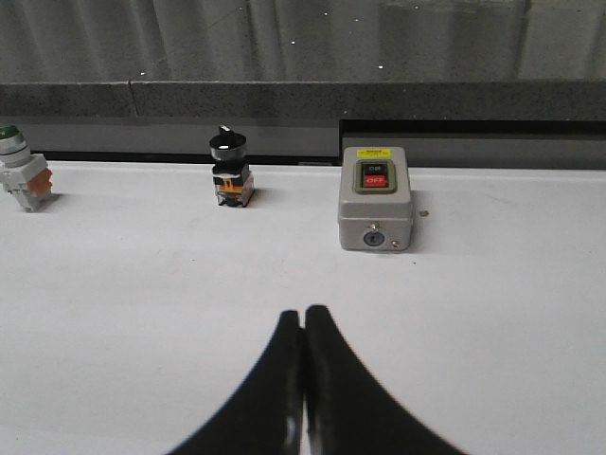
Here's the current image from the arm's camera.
Of the spot at (229, 438) and the spot at (119, 112), the more remote from the camera is the spot at (119, 112).
Of the two, the spot at (47, 386) and the spot at (539, 258), the farther is the spot at (539, 258).
The depth at the spot at (222, 312) is 340 mm.
The spot at (229, 438) lies at a distance from the spot at (44, 241) of about 428 mm.
From the camera's viewpoint, the closer of the spot at (117, 81) and the spot at (44, 241) is the spot at (44, 241).
The actual distance between the spot at (119, 112) and the spot at (539, 258) is close to 437 mm.
